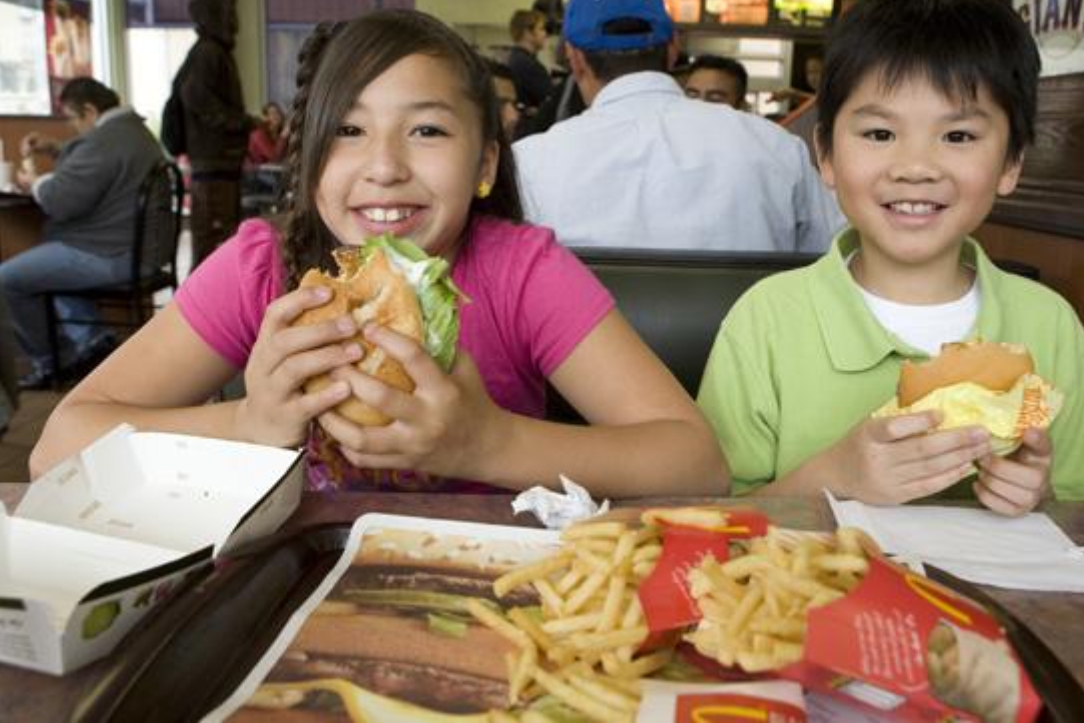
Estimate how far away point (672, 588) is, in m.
0.637
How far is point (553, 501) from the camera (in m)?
0.829
